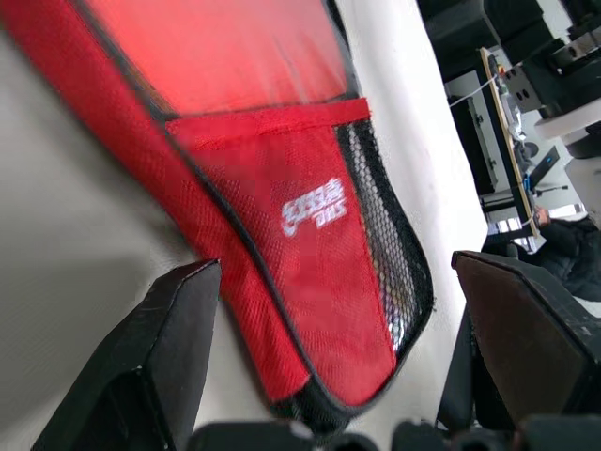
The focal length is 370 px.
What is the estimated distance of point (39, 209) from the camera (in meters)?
0.088

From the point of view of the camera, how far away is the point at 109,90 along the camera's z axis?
0.095m

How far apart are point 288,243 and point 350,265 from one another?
46mm

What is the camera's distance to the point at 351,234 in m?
0.172

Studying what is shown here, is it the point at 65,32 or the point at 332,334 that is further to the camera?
the point at 332,334

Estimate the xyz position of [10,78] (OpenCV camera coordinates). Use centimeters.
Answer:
(-6.9, -3.6, 8.8)

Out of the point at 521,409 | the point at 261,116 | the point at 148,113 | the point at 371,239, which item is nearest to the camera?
the point at 521,409

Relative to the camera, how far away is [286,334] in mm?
123

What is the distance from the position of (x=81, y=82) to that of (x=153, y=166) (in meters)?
0.027

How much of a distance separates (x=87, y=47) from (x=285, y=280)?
0.287 ft

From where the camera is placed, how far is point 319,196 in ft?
0.508

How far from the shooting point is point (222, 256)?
115 mm

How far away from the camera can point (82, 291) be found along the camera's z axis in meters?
0.092

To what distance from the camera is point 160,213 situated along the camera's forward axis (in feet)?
0.364

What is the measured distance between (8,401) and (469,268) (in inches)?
4.44

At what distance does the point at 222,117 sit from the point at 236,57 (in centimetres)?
3.4

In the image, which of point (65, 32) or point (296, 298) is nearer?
point (65, 32)

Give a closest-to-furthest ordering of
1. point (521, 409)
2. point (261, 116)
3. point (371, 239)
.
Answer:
point (521, 409)
point (261, 116)
point (371, 239)

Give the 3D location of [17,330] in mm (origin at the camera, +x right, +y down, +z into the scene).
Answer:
(-63, 23, 81)

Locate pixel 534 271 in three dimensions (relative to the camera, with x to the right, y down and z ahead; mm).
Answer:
(50, 9, 77)

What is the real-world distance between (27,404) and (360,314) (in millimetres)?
123

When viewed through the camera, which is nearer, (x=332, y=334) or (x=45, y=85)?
(x=45, y=85)

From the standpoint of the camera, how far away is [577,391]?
0.061 metres
